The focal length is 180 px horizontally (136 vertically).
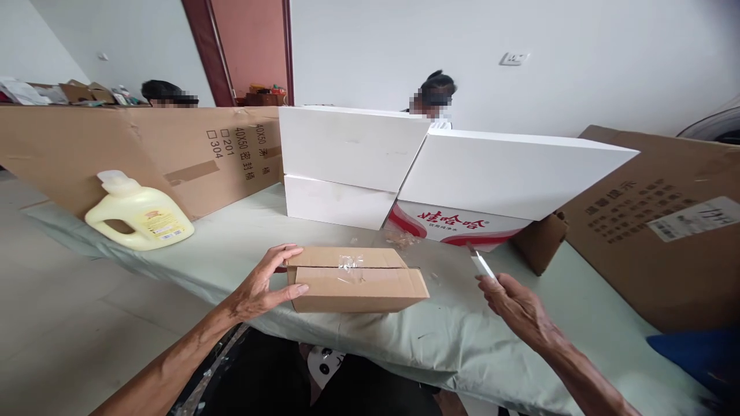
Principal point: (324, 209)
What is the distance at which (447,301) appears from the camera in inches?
17.46

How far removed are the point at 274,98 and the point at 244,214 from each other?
5.391 m

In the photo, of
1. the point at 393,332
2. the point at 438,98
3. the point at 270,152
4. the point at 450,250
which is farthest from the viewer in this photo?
the point at 438,98

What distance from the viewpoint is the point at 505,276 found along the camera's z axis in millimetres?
306

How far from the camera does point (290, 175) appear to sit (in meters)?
0.557

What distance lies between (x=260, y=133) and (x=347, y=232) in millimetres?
596

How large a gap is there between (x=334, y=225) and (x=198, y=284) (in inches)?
17.92

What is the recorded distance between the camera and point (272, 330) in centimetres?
43.7

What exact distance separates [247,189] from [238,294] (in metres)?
0.645

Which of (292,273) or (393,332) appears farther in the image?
(393,332)

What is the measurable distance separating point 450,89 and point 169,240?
156.7 cm

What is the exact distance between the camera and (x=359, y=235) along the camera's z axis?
0.617 meters

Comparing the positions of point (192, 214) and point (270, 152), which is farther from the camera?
point (270, 152)

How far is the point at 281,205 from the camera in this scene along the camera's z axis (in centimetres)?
75.4

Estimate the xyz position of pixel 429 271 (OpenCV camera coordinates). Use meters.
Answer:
(0.295, 0.231, 0.511)

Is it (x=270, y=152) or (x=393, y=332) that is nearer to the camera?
(x=393, y=332)

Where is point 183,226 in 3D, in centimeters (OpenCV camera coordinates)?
(-42.6, 7.1, 55.3)

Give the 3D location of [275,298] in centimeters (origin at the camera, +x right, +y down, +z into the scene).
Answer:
(-6.6, 16.1, 24.8)

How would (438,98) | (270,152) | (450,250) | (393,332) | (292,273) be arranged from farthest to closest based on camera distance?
(438,98) → (270,152) → (450,250) → (393,332) → (292,273)

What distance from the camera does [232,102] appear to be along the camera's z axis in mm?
2023

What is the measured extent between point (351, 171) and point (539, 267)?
2.048 feet

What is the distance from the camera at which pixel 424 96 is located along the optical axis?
1040 mm

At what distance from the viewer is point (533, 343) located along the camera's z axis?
0.788ft
